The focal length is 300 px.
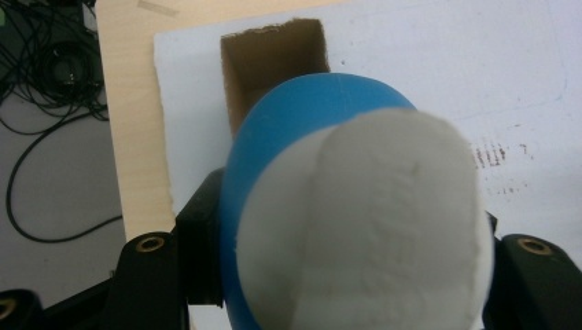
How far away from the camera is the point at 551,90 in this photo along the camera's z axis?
1.419 feet

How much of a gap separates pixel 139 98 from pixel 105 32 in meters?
0.12

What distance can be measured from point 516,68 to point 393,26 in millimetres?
191

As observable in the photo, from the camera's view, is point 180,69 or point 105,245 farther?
point 105,245

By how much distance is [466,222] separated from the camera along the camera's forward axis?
0.06 metres

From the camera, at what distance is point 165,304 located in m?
0.06

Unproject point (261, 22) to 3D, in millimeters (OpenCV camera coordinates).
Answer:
(-44, -211, 440)

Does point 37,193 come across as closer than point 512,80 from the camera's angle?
No

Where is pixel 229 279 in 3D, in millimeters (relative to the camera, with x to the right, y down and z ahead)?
(-16, 29, 76)

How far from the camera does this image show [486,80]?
1.421 feet

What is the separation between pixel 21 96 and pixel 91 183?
416 millimetres

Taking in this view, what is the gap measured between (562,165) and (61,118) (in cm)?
141.8

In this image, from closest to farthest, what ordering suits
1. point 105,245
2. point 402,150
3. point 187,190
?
point 402,150
point 187,190
point 105,245

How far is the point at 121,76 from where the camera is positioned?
1.452 ft

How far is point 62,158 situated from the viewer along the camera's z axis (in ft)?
3.56

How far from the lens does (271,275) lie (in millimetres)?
63

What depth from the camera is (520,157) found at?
426mm

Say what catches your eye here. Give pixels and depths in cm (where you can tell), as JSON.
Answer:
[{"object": "bottle", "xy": [302, 129]}, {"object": "white cap", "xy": [364, 227], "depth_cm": 5.7}]
